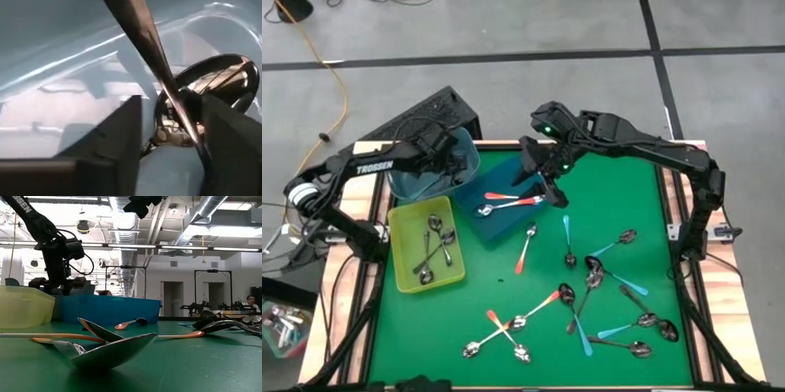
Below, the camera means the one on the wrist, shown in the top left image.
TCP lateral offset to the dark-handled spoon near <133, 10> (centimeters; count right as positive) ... -1.6
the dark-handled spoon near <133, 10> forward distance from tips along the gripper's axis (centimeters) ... 0.5
